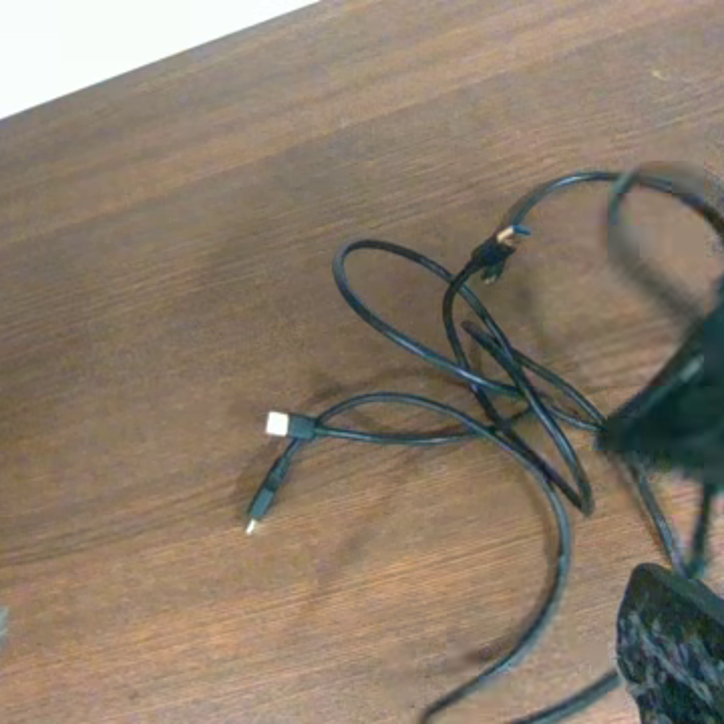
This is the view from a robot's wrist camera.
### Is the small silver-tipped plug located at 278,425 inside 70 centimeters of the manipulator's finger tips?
Yes.

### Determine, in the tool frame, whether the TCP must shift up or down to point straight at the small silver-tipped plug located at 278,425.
Down.

